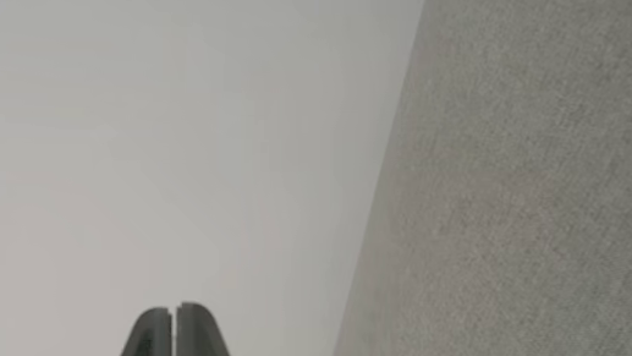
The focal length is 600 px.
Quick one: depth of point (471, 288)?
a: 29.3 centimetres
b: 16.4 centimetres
a
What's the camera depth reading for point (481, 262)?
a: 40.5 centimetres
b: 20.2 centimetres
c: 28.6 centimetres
c
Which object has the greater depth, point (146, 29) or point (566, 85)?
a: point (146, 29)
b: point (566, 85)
a
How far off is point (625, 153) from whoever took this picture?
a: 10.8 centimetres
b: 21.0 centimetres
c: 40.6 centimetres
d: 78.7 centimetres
b
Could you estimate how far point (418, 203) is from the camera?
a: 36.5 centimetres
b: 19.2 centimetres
a
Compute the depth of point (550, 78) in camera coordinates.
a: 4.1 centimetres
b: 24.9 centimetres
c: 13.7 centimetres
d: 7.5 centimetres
b
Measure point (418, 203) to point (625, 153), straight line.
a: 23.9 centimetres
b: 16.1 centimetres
b
